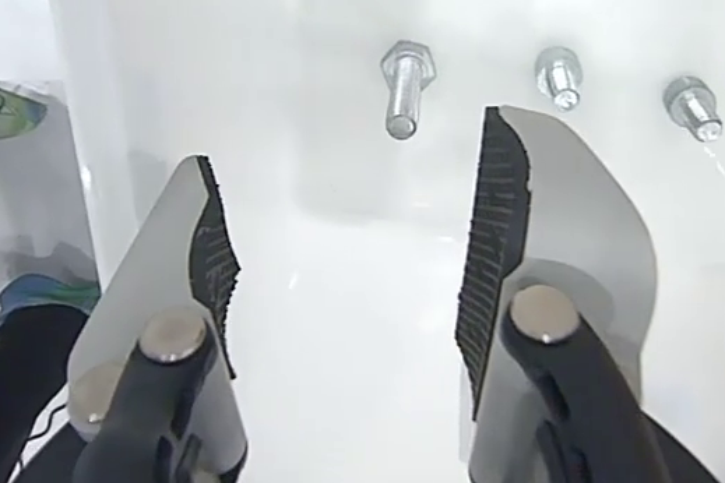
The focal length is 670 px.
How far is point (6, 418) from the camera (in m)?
0.90
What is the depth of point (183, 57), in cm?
19.6
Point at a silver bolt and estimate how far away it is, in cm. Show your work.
Location: (405, 64)
Endpoints: (405, 40), (413, 133)
Size in pixels = √((413 - 405)² + (133 - 40)²) = 93 px
True size ≈ 2.7 cm
Depth = focal length × true size / size in pixels = 670 × 2.7 / 93 = 19.5 cm
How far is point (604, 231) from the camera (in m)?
0.10
